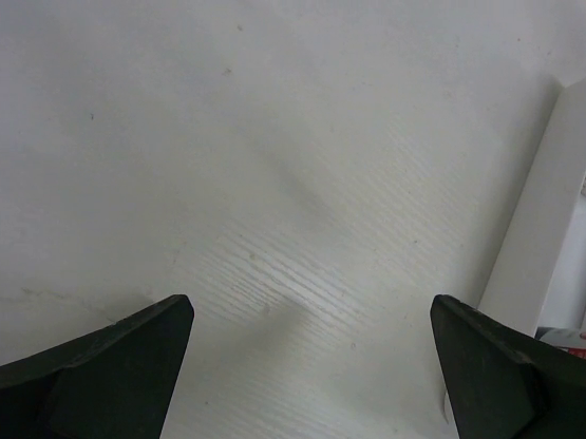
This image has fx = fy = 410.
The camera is 18.2 centimetres above the table.
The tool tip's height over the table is 4.5 centimetres.
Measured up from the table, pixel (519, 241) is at 1.6 centimetres.
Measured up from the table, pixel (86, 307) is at 0.0 centimetres.
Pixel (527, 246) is 2.2 centimetres above the table.
